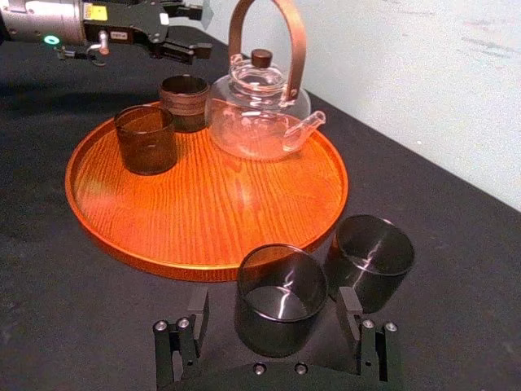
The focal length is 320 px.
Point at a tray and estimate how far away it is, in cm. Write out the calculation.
Location: (185, 223)
Edges: (67, 194), (342, 211)
Size in pixels = √((342 - 67)² + (211 - 194)²) = 276 px
Actual size ≈ 28.7 cm
Depth = focal length × actual size / size in pixels = 320 × 28.7 / 276 = 33.3 cm
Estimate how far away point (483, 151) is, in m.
0.418
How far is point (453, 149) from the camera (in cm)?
44.8
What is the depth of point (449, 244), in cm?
34.6
